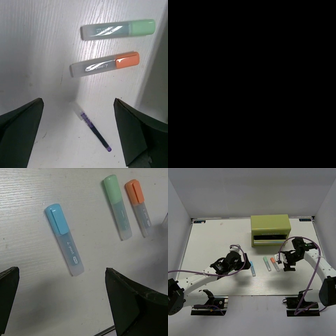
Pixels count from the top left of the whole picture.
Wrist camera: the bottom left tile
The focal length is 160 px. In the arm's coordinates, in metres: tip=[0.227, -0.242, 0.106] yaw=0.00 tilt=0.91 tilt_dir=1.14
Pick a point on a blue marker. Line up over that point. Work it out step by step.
Blue marker: pixel (64, 238)
Spot straight below the gripper: (34, 259)
Offset right in the image ≈ 0.042 m
Offset up in the image ≈ 0.032 m
Image right, in the arm's axes = (cos(yaw), sin(yaw)) = (cos(0.00), sin(0.00)) = (1.000, 0.000)
Image up, in the arm's axes = (-sin(yaw), cos(yaw)) = (0.000, 1.000)
Move = offset right × image right + offset up × image up = 0.042 × (1.000, 0.000) + 0.032 × (0.000, 1.000) = (0.042, 0.032) m
New position = tip + move = (0.227, -0.242) + (0.042, 0.032) = (0.269, -0.210) m
Length of the move = √(0.042² + 0.032²) = 0.053 m
Lined up to begin with (within 0.02 m)? 0.053 ≥ 0.02, so no
